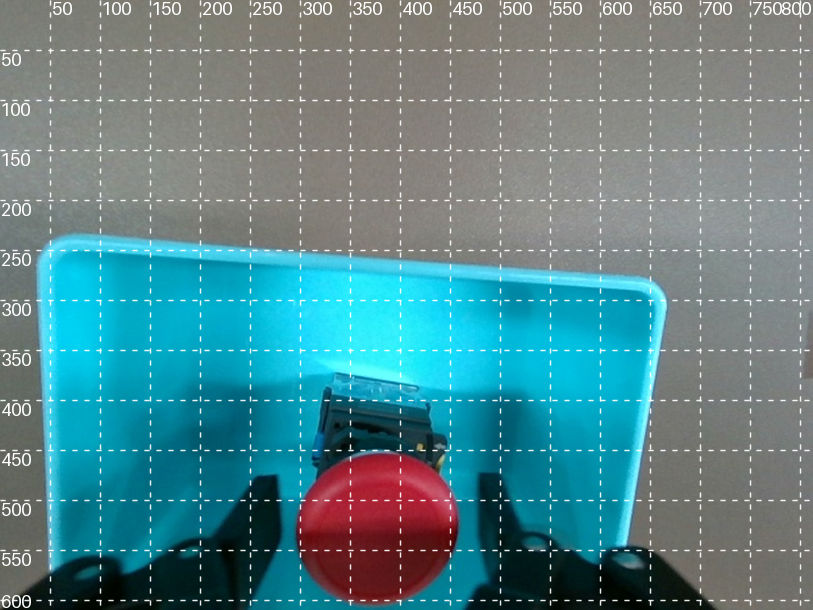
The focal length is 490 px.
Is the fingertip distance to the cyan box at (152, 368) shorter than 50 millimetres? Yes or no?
no
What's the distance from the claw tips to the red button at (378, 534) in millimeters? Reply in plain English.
I'd put it at 53 millimetres.
